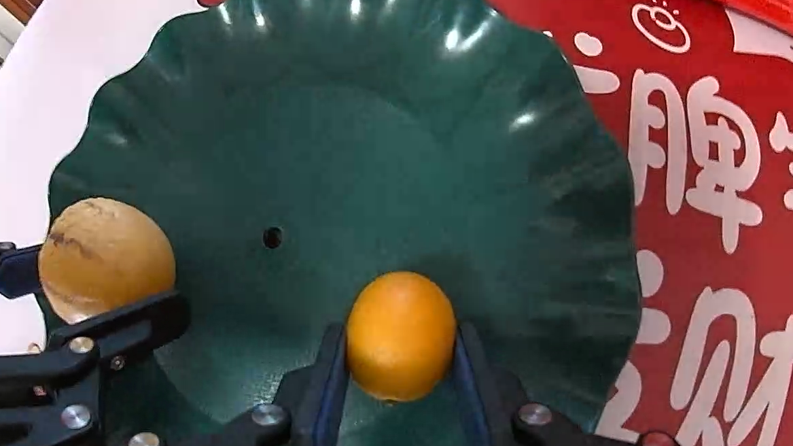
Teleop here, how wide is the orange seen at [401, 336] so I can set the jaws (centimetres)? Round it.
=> Approx. 3 cm
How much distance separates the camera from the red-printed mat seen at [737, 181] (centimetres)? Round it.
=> Approx. 13 cm
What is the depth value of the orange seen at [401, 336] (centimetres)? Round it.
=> Approx. 10 cm
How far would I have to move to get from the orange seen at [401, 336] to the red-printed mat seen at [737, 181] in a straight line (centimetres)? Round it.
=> Approx. 15 cm
